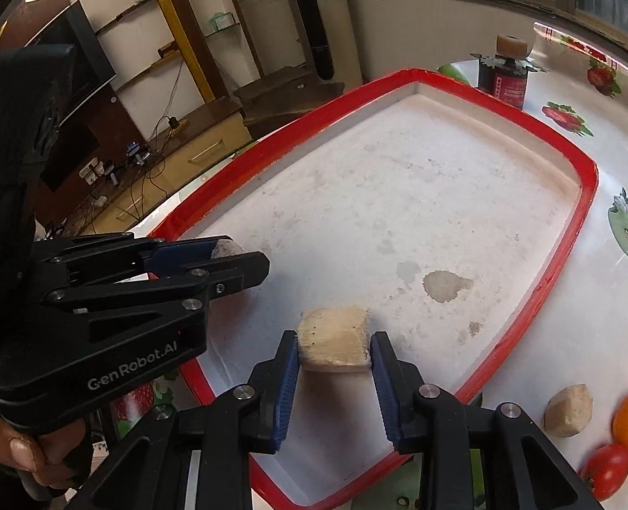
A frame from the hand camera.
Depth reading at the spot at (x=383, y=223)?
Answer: around 16.9cm
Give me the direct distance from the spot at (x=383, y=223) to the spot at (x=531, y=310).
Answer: around 10.2cm
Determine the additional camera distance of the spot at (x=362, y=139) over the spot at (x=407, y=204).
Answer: around 4.8cm
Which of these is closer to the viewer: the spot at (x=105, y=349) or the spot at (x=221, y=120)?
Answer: the spot at (x=105, y=349)
